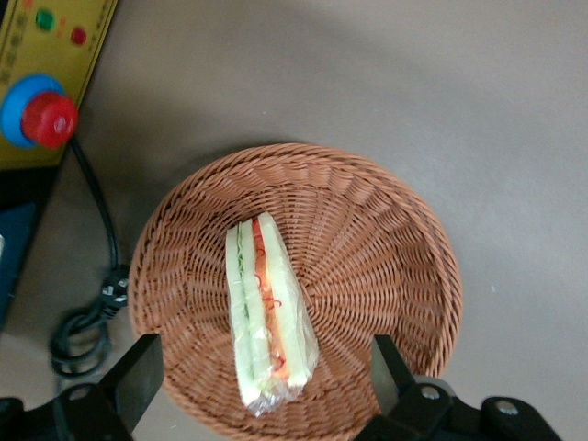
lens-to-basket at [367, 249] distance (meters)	0.34
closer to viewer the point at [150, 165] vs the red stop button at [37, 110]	red stop button at [37, 110]
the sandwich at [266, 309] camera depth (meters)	0.28
